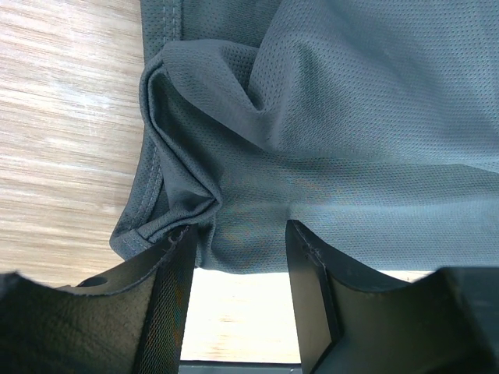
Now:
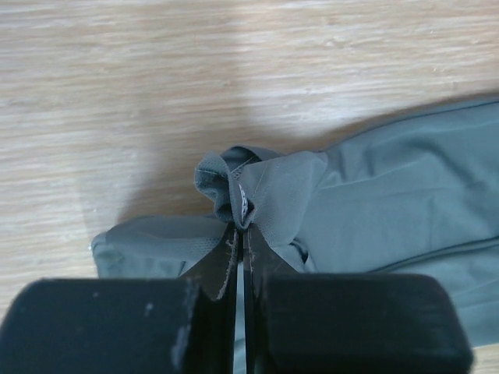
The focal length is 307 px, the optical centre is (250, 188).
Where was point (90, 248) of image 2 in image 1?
out of view
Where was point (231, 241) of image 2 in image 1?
on the gripper
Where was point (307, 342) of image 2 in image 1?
on the gripper
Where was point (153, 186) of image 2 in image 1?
out of view
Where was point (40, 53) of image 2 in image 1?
out of view
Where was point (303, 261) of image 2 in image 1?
out of view
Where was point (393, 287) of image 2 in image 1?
on the gripper
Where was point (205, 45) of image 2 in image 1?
out of view
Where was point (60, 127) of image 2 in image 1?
out of view
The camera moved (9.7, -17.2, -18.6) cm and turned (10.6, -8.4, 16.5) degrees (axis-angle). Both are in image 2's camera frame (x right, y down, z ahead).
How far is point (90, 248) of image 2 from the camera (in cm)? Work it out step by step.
Match in image 1: out of view, so can't triangulate
Depth ≈ 27.7 cm
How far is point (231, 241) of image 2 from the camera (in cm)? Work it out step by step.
Match in image 1: it moves with the camera, so can't triangulate
Depth ≈ 11.3 cm
